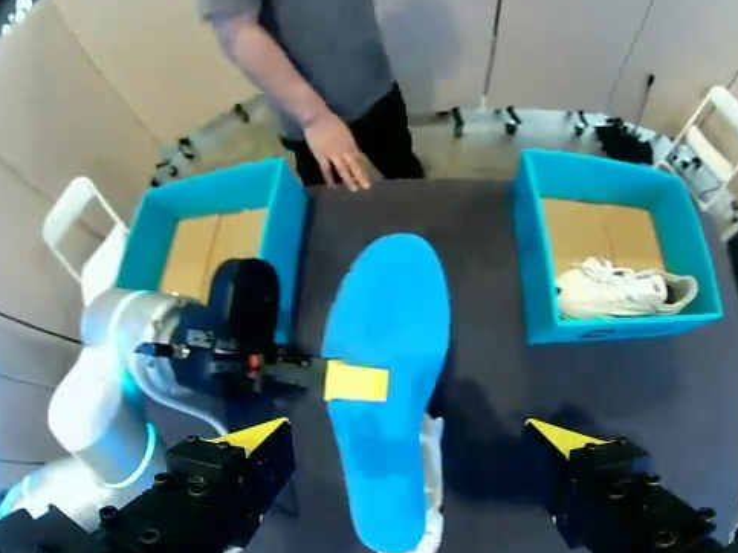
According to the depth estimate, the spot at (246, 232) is 64.4 cm from the camera.
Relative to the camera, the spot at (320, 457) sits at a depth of 46.7 cm.
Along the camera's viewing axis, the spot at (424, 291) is 22.8 cm out.
